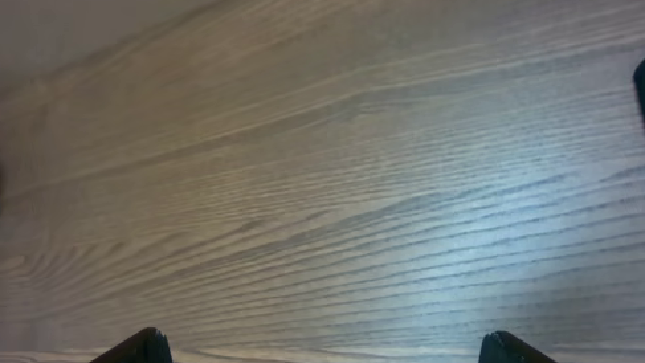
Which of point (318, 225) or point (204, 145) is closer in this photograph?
point (318, 225)

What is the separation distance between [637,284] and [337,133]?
255 mm

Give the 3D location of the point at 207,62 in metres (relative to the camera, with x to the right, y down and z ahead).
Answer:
(-0.128, -0.131, 0.481)

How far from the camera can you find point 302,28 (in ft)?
1.423

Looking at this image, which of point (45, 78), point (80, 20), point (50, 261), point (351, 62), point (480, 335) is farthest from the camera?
point (45, 78)

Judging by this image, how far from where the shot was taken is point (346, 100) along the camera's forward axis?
15.70 inches

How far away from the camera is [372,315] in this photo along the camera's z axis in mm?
354

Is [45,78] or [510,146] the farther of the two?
[45,78]

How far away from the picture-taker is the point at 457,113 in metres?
0.353

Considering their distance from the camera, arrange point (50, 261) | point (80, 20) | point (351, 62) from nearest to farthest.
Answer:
point (351, 62) → point (80, 20) → point (50, 261)

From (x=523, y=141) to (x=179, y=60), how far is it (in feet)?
1.242

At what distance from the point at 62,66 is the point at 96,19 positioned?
142 millimetres

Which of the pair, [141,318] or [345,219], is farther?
[141,318]

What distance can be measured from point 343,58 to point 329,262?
190 millimetres

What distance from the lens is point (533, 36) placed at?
33.8cm

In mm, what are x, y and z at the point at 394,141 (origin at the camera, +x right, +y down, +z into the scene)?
(62, -35, 373)

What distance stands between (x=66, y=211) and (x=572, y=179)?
0.559 m

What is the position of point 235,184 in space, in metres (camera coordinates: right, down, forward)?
(-0.089, 0.004, 0.437)

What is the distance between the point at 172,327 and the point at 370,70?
12.80 inches

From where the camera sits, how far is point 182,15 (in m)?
0.510

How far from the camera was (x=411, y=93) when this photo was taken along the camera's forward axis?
1.225ft

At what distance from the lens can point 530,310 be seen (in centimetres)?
30.6

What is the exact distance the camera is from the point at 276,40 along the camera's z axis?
445 millimetres
